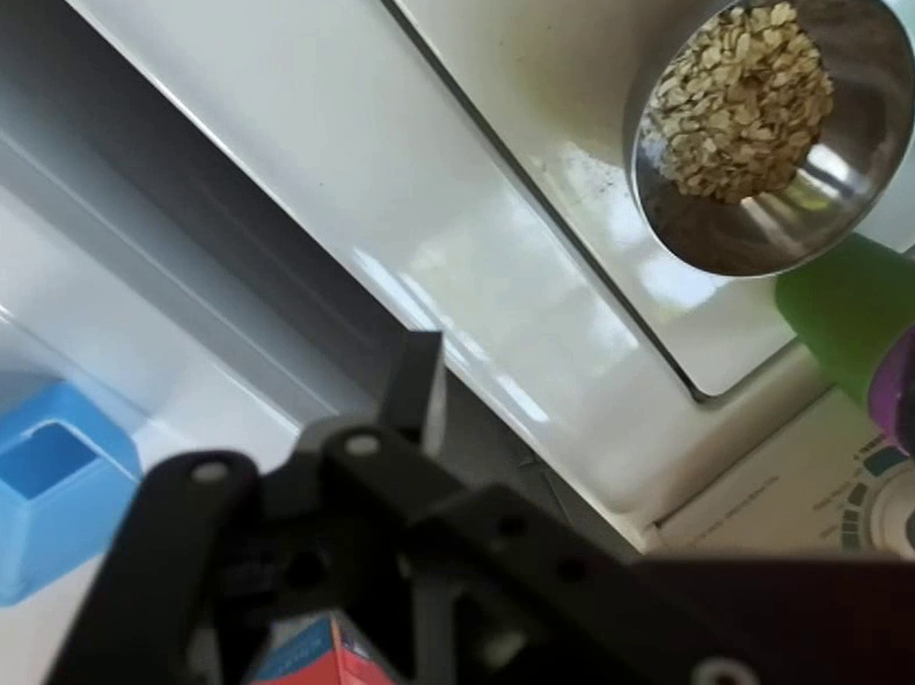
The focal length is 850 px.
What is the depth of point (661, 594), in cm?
7.9
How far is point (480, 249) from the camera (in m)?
0.380
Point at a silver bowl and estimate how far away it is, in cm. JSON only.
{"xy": [751, 237], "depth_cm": 36.5}
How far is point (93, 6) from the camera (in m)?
0.291
